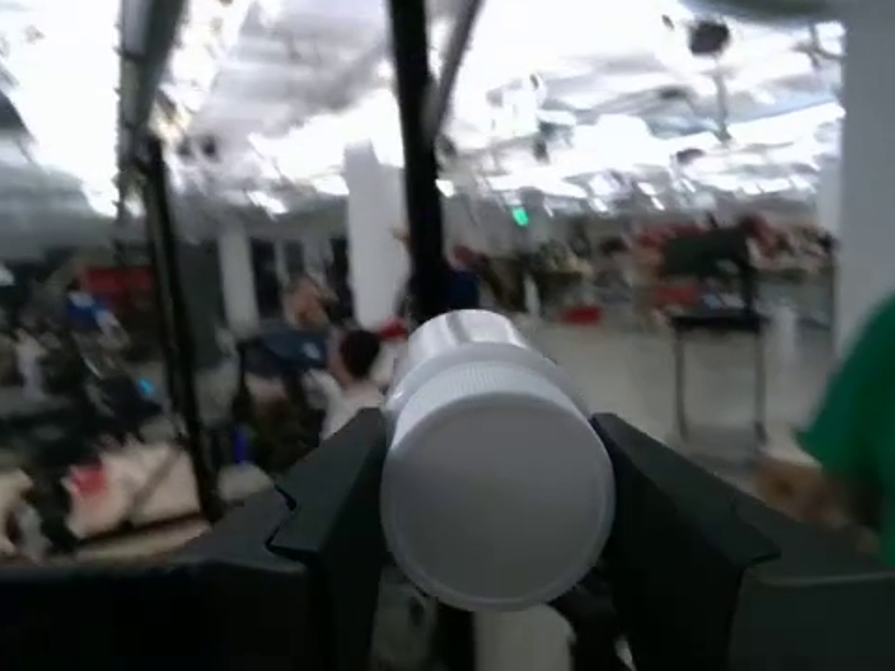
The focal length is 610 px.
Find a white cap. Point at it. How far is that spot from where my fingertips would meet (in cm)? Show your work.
Where the fingertips would meet: at (498, 446), depth ≈ 11.0 cm
White cap: at (498, 466), depth ≈ 9.0 cm
Forward = object depth - fingertip depth = 9.0 - 11.0 = -2.0 cm
Right of the fingertips ≈ -0.2 cm
Down from the fingertips ≈ 0.0 cm
Distance = sqrt(forward^2 + right^2 + down^2) = sqrt((-2.0)^2 + (-0.2)^2 + 0.0^2) = 2.0 cm
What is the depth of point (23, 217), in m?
3.817
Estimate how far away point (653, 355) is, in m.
4.692
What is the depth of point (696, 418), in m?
4.009
